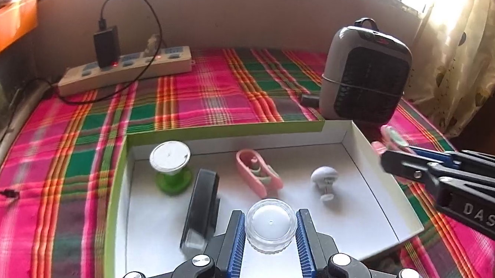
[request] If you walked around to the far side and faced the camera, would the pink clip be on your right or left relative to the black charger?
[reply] left
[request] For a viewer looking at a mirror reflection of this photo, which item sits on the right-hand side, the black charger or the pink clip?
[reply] the black charger
